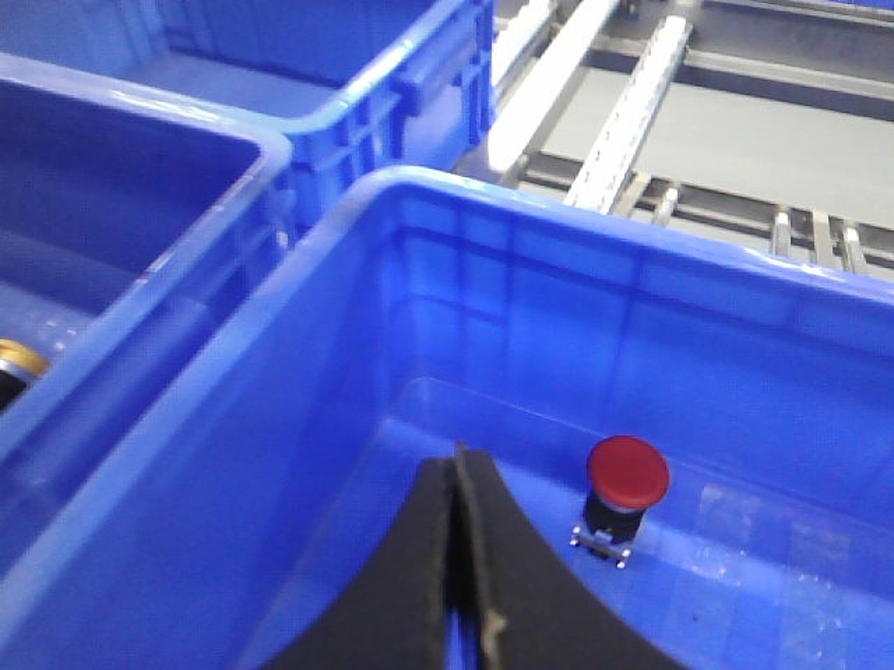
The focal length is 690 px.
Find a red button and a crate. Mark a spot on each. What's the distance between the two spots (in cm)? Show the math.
Red button: pixel (629, 473), depth ~ 33.1 cm
Crate: pixel (370, 84), depth ~ 42.7 cm
Difference in the image plane ~ 25.7 cm
Depth difference = 42.7 - 33.1 = 9.6 cm
Straight-line distance = sqrt(difference in the image plane**2 + depth difference**2) = sqrt(25.7**2 + 9.6**2) = 27.4 cm
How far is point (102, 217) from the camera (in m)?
0.496
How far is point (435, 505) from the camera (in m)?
0.094
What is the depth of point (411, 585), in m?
0.076
